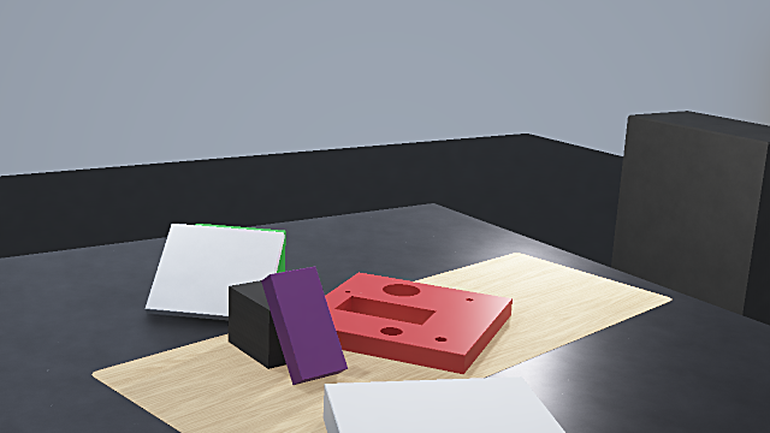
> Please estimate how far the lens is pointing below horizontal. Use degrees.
15°
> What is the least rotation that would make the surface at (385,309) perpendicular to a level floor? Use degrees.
0°
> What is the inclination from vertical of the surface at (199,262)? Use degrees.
51°
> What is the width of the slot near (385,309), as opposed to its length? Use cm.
4.6 cm
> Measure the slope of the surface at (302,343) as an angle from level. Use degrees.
54°
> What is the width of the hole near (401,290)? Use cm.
4.2 cm
